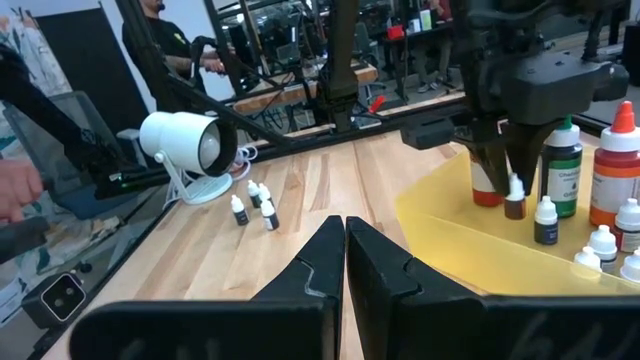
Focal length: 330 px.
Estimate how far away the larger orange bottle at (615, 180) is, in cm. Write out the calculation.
Physical size ≈ 11.1 cm
Opposite edges: (612, 225), (623, 102)
Apparent size = √((623 − 612)² + (225 − 102)²) = 123 px
Depth = focal length × physical size / apparent size = 330 × 11.1 / 123 = 29.8 cm
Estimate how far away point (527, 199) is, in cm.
38.1
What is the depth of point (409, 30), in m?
3.61
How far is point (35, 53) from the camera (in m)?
2.47
